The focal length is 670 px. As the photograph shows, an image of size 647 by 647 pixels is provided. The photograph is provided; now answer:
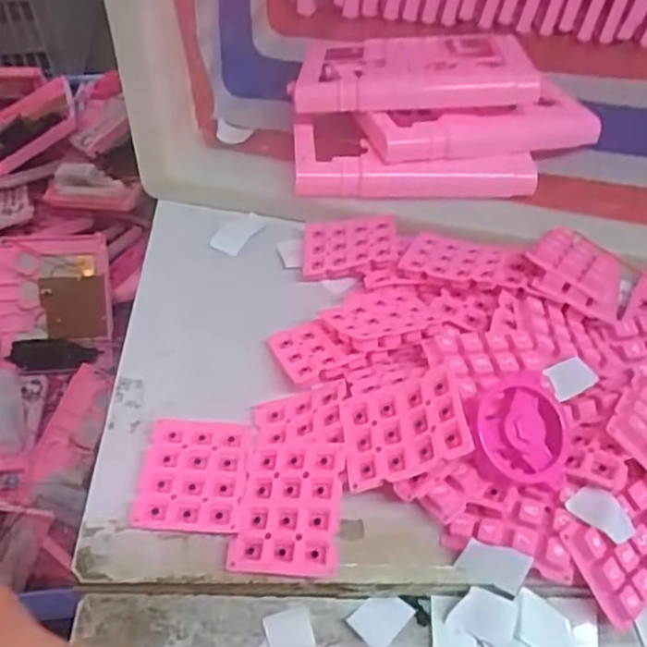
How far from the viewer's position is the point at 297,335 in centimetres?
38.9

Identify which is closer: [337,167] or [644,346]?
[644,346]

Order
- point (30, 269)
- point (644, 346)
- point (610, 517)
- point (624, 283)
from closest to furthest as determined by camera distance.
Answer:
point (610, 517) < point (644, 346) < point (624, 283) < point (30, 269)

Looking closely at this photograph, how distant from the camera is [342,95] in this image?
1.498 feet

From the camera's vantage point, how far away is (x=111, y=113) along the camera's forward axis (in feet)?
2.791

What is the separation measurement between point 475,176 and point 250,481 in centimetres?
25.8

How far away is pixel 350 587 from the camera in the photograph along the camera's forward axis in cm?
30.8

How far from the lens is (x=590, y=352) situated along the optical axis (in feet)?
1.212

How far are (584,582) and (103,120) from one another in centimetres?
77.1

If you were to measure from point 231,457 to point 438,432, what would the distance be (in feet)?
0.346

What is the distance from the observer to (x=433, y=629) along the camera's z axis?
306 millimetres

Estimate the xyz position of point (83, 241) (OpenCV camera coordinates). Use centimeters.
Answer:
(-29.2, -10.0, 82.1)

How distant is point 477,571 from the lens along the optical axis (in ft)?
1.005

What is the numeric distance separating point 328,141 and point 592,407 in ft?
0.878

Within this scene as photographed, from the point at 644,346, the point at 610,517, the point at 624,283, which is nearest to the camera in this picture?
the point at 610,517

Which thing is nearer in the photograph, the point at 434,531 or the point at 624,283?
the point at 434,531

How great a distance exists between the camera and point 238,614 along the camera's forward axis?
1.013 ft

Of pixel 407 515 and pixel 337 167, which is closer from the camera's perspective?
pixel 407 515

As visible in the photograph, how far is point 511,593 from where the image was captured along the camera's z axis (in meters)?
0.305

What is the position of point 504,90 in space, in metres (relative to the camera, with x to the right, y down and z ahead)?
(0.120, -0.154, 0.447)

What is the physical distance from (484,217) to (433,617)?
0.840ft

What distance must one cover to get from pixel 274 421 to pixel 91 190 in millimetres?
591

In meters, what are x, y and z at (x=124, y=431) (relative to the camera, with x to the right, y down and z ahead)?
(-0.104, 0.056, 0.353)
